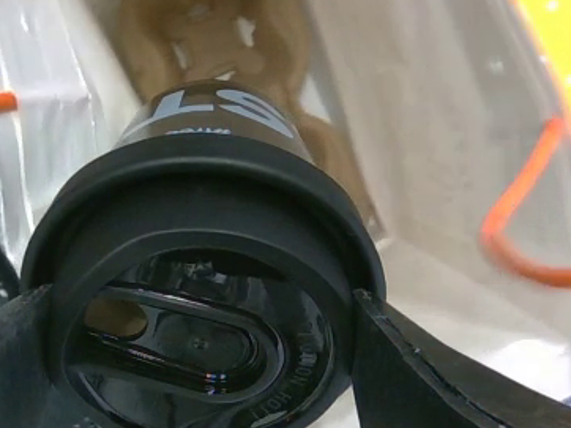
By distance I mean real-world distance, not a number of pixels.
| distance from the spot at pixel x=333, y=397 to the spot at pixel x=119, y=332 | 52 millimetres |
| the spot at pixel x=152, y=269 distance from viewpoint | 128 millimetres |
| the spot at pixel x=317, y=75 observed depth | 403 millimetres |
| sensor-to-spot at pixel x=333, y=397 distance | 146 millimetres |
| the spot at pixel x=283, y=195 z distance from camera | 132 millimetres |
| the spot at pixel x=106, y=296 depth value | 127 millimetres |
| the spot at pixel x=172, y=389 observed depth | 141 millimetres |
